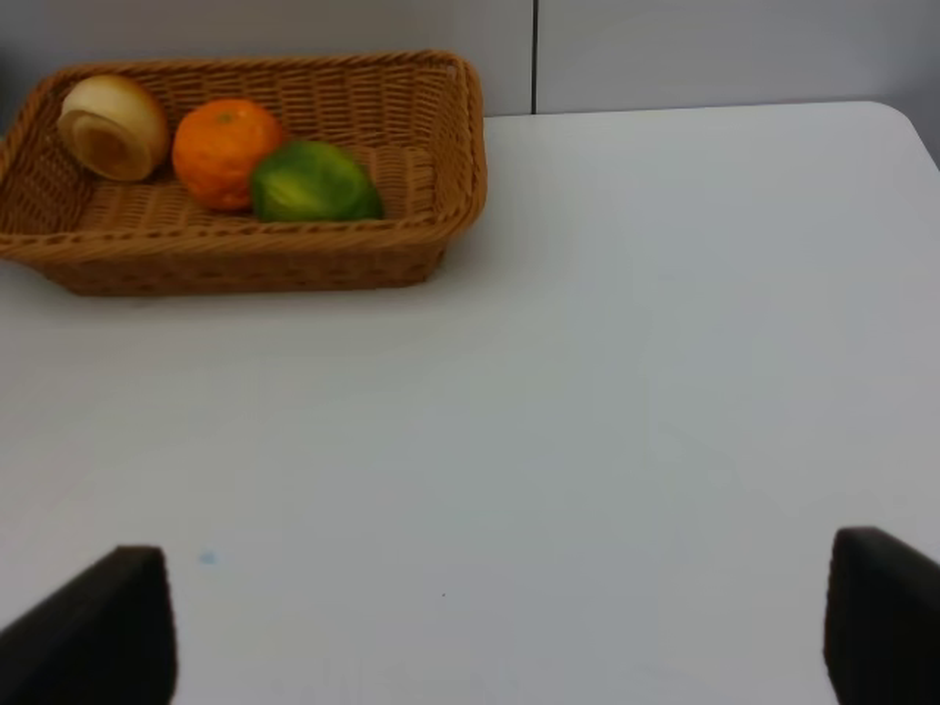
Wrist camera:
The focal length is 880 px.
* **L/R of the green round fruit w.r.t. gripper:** left
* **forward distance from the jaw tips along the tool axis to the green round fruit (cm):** 40.8
